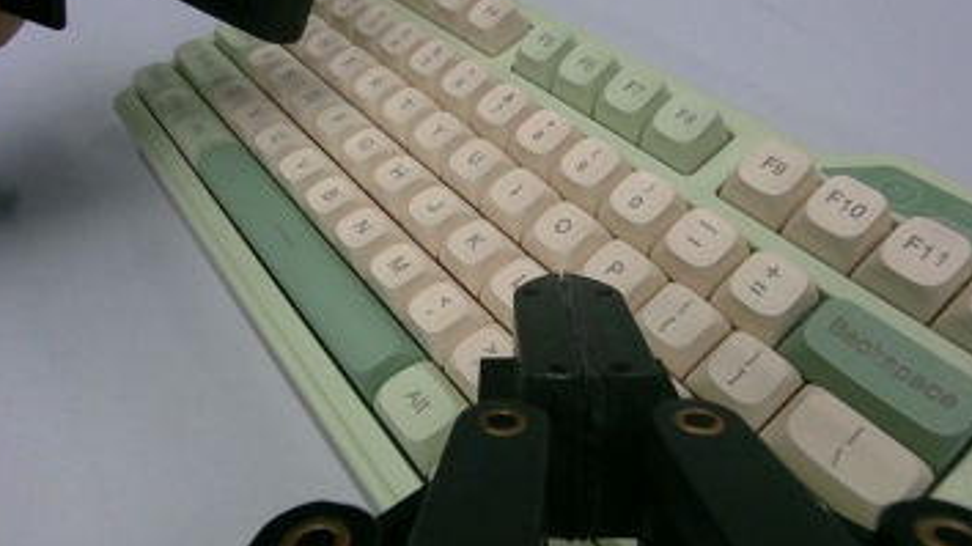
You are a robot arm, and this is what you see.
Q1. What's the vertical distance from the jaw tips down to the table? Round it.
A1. 5 centimeters

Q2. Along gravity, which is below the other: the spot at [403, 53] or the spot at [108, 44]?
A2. the spot at [108, 44]

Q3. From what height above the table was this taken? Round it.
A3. 15 centimeters

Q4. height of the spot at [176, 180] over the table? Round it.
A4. 2 centimeters

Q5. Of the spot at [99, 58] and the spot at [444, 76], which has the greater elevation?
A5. the spot at [444, 76]

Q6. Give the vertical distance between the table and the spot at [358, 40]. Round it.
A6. 3 centimeters

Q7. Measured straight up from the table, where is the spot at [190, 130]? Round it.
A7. 3 centimeters

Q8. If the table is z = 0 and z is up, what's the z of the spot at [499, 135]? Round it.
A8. 3 centimeters

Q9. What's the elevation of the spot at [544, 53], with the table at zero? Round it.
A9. 4 centimeters

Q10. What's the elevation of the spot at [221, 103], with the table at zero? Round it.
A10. 3 centimeters

